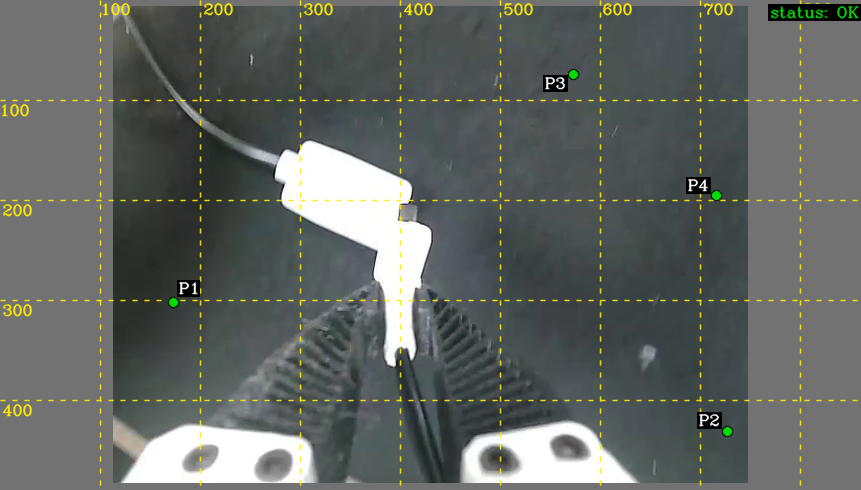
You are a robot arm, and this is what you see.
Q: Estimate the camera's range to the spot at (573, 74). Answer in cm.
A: It's about 19.7 cm away.
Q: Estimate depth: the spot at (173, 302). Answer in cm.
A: Depth: 20.8 cm.
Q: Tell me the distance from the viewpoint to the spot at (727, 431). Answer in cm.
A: Its depth is about 23.7 cm.
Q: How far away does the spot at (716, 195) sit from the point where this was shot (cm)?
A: Depth: 21.2 cm.
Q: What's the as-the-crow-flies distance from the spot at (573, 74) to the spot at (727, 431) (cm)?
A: approx 20.2 cm
